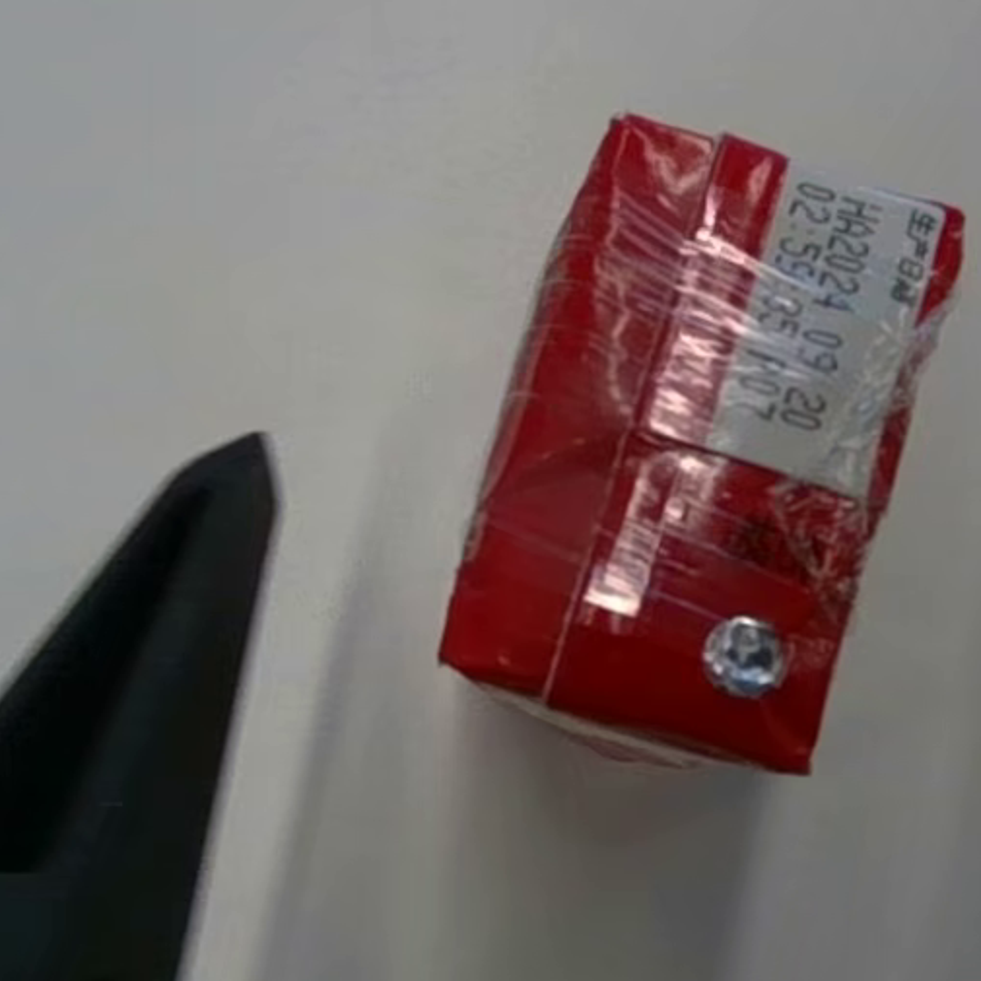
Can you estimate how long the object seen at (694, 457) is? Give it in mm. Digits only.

49

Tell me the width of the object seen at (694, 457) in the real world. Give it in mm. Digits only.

31

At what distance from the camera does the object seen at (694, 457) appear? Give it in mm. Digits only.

97

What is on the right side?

A small red drink carton

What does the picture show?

A small red carton wrapped in clear plastic stands on a pale surface, with a black gripper finger at the lower left.

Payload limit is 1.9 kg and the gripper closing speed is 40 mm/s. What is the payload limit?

The payload limit is 1.9 kg.

